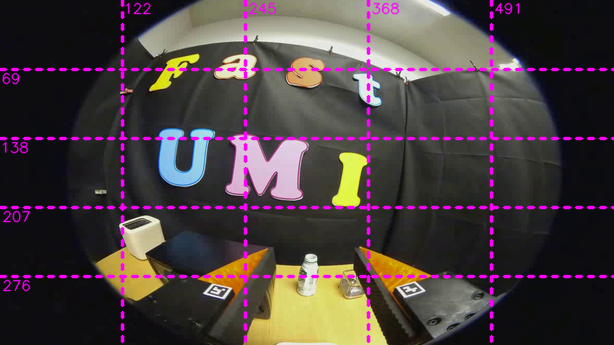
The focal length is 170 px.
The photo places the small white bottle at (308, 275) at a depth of forty-two centimetres.
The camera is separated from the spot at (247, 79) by seventy-two centimetres.
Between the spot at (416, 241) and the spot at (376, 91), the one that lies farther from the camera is the spot at (376, 91).
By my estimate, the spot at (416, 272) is eight centimetres from the camera.
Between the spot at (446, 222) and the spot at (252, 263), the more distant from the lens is the spot at (446, 222).
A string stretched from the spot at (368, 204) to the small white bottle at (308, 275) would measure fifty-seven centimetres.
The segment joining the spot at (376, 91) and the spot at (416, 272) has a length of one hundred nine centimetres.
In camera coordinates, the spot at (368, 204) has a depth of eighty-five centimetres.
